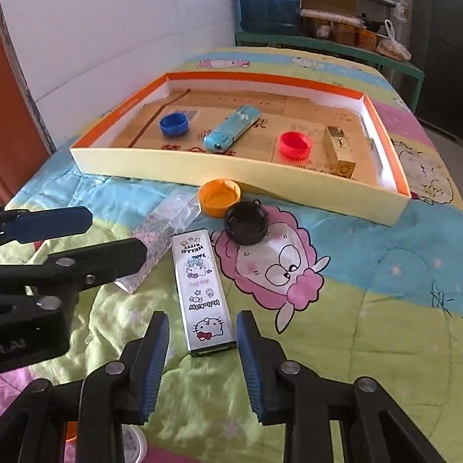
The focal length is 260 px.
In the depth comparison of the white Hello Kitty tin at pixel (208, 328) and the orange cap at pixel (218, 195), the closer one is the white Hello Kitty tin.
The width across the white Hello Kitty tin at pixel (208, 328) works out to 0.024 m.
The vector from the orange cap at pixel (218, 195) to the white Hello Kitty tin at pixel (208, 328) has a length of 0.102 m.
